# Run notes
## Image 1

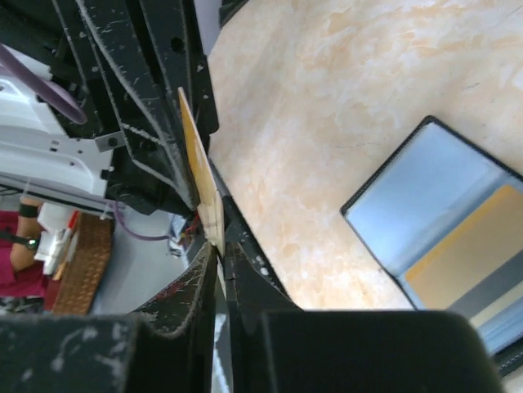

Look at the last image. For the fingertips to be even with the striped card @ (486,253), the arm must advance 25mm.
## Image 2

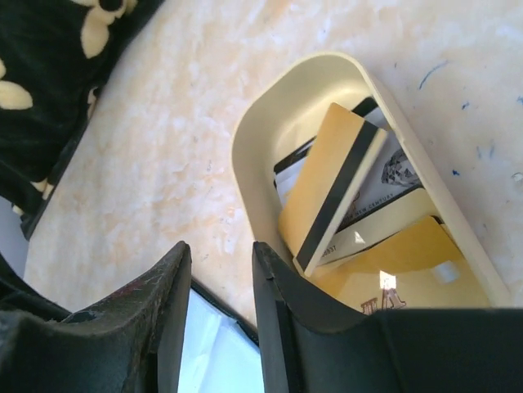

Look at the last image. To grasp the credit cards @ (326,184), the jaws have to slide right.
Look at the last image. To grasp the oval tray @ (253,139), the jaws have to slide right.
